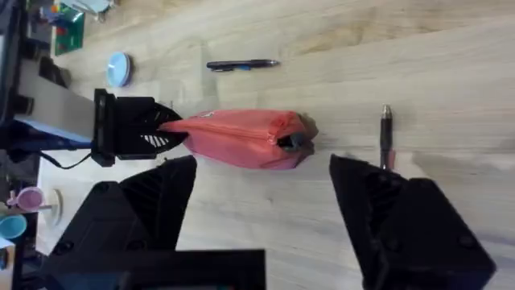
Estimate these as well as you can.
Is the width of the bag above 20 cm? no
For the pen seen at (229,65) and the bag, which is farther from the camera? pen
